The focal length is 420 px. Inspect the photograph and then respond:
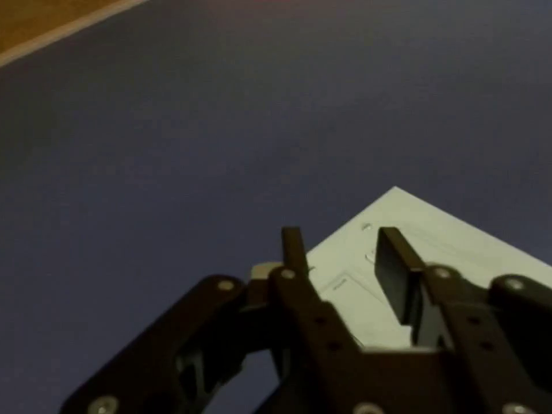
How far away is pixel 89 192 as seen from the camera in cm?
43.5

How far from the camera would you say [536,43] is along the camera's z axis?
1.435ft

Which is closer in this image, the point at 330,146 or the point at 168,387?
the point at 168,387

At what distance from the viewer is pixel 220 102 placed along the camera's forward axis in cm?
51.6

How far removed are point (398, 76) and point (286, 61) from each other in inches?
6.65

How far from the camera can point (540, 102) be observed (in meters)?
0.370

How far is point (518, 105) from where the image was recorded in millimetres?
373

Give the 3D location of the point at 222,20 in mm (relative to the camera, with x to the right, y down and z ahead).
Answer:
(-102, -355, 802)

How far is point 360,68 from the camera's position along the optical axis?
485 mm

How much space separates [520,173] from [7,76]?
1.041 meters

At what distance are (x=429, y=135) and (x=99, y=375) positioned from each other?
345 mm

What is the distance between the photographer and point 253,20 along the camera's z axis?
74.6 cm

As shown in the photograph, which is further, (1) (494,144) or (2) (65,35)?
(2) (65,35)

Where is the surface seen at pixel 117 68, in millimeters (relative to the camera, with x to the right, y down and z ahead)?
(-283, -247, 747)

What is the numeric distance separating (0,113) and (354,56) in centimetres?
62.2

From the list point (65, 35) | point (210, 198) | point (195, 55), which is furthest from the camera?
point (65, 35)

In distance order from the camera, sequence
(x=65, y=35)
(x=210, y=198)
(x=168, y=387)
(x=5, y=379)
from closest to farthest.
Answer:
(x=168, y=387) → (x=5, y=379) → (x=210, y=198) → (x=65, y=35)

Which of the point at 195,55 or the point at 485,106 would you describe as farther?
the point at 195,55

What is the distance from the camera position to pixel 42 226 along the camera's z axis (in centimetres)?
40.9

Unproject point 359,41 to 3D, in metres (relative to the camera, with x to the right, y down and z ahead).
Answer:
(0.106, -0.210, 0.539)

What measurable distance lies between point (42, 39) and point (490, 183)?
3.849ft

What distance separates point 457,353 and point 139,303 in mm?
261

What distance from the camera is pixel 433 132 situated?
0.371 metres
